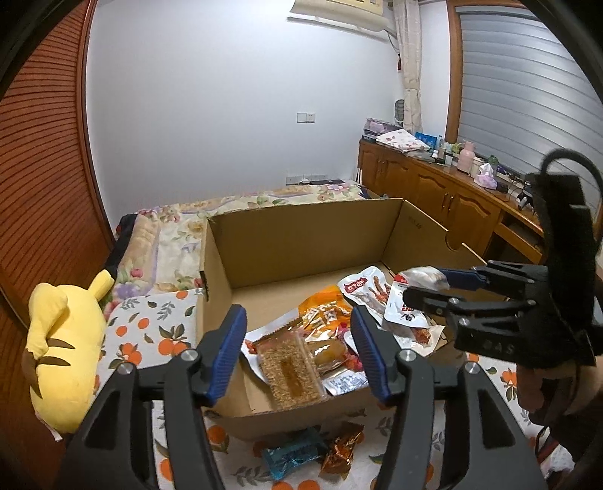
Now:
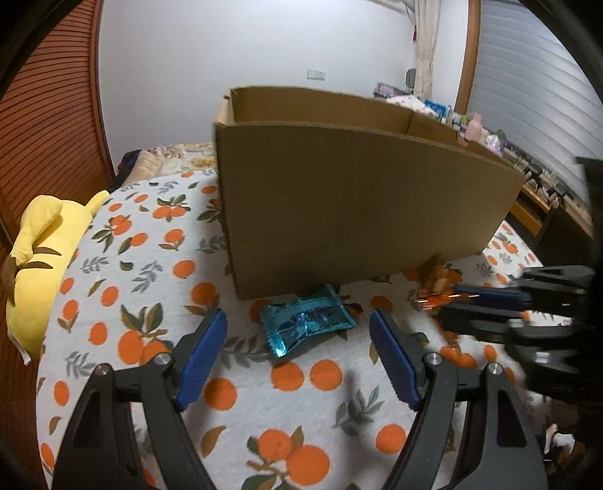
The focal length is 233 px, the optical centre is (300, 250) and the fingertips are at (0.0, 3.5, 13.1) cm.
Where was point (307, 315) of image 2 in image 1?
[293, 457]
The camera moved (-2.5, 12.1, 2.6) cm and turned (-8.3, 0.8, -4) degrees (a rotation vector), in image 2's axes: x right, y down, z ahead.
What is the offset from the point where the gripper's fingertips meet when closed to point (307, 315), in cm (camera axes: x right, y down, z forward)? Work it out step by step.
In image 1: (293, 457)
Lens distortion: too large to triangulate
Estimated depth ≈ 14.7 cm
Right of the camera = (x - centre x) · depth / focal length = (307 - 300) · 14.7 / 233 = 0.4 cm
Down from the camera = (y - centre y) · depth / focal length = (315 - 250) · 14.7 / 233 = 4.1 cm
From the fingertips = (right, down, depth) - fingertips = (0.4, 4.1, 14.7) - (0.0, 3.5, 13.1) = (0.4, 0.6, 1.6) cm
Between the fingers? maybe
